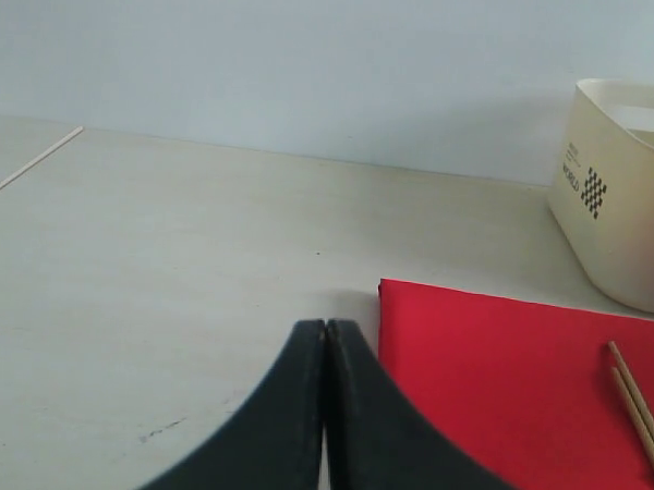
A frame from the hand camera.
Input: Estimate how far from the lens the bare counter at [144, 261] is. In inches, please.
Output: 15.4 in
Input: Need the farther of the surface at [252, 326] and the surface at [355, 80] from the camera.
Output: The surface at [355, 80]
Input: distance camera the surface at [506, 100]
In inches, please.
Output: 19.7 in
Input: How far off is the surface at [513, 171] from whoever took this picture in inches?
Output: 21.3 in
